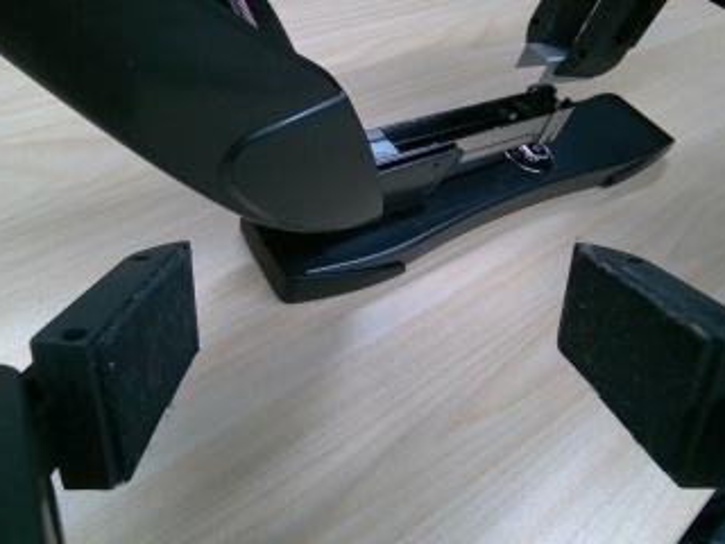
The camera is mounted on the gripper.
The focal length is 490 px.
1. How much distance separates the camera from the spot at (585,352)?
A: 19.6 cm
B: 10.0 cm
B
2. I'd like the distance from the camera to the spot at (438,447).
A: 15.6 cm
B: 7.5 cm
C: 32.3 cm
A
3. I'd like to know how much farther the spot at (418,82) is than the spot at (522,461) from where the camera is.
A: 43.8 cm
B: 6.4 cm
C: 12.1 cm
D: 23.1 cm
C
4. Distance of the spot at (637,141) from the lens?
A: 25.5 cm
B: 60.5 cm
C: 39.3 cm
A
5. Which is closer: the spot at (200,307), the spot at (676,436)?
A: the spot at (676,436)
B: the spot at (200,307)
A
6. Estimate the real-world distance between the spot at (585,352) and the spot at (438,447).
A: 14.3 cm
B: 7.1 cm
B
